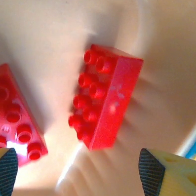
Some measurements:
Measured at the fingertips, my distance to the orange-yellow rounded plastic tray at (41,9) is 8.4 centimeters.
